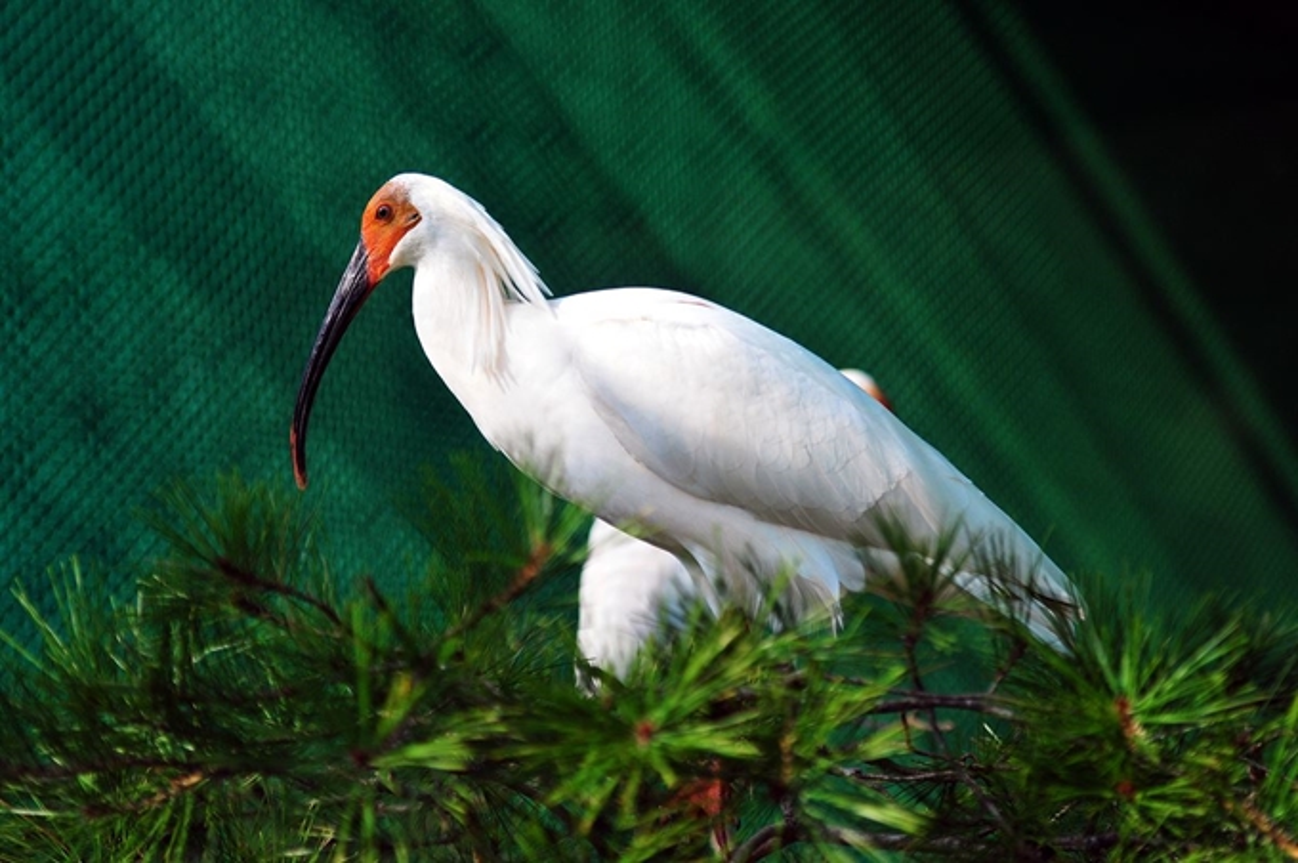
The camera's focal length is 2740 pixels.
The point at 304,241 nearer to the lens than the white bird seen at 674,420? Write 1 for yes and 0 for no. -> 0
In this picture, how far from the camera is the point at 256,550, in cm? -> The depth is 117.4 centimetres.
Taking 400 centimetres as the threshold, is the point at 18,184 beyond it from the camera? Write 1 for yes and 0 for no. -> 0
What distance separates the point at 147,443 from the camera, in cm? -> It's 200.0 centimetres away.
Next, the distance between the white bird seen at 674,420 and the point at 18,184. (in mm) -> About 506 millimetres apart.
